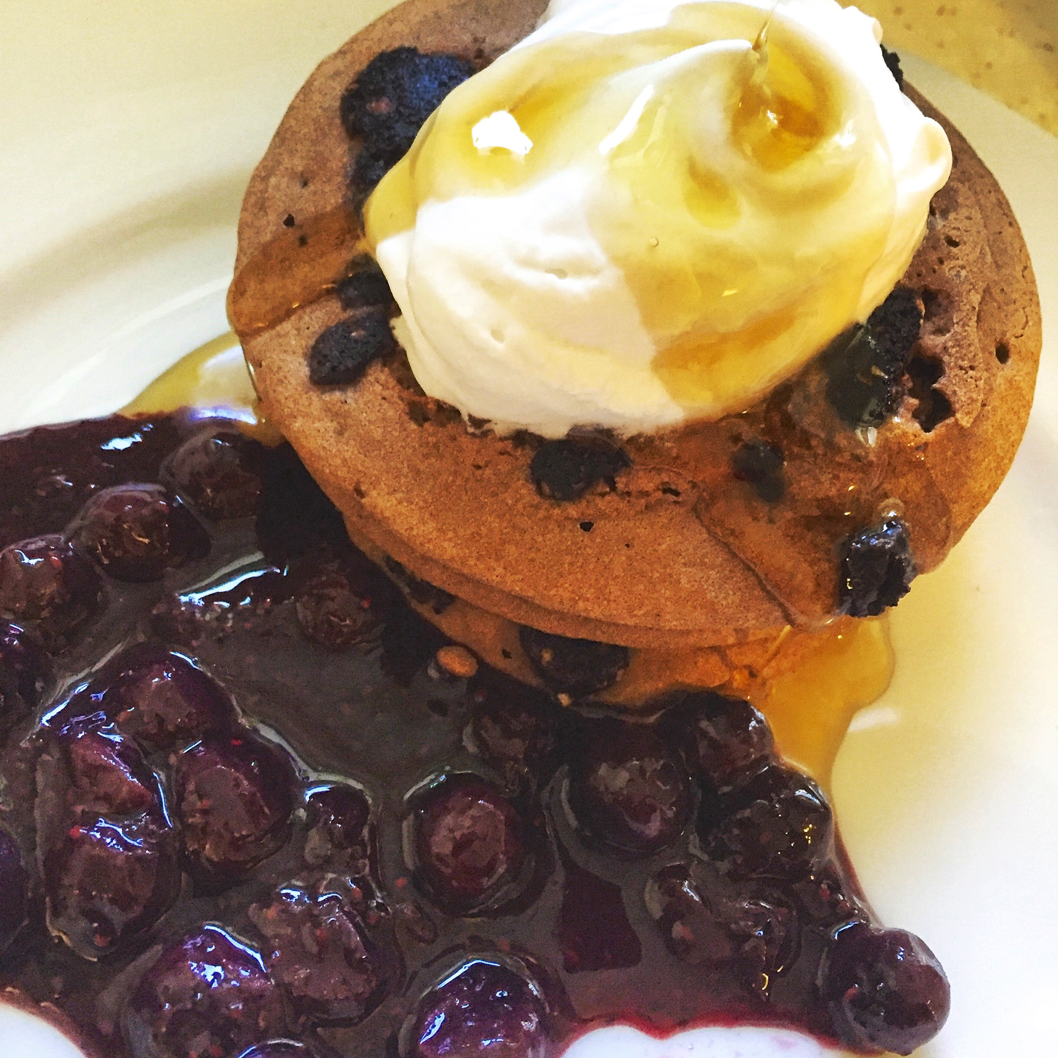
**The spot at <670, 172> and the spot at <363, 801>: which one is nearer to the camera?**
spot at <670, 172>

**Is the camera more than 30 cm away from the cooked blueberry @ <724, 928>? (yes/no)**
no

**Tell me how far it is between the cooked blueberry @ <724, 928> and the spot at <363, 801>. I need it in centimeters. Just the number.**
3.6

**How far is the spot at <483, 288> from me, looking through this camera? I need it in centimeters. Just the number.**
12.7

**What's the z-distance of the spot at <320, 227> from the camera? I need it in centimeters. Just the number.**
14.4

